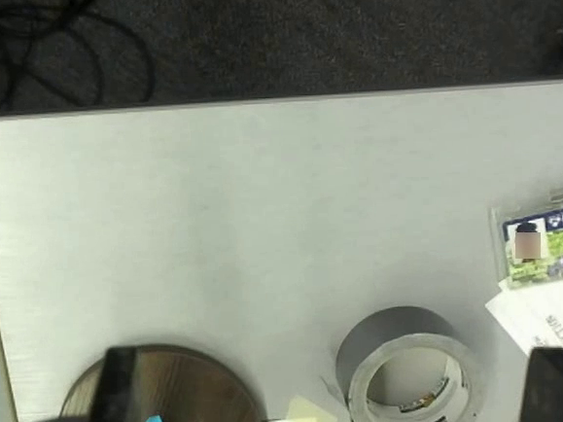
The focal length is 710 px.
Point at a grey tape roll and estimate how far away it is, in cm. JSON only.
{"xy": [405, 367], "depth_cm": 56.6}
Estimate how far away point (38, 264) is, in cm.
53.7
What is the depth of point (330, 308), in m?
0.550
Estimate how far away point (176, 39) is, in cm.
119.0
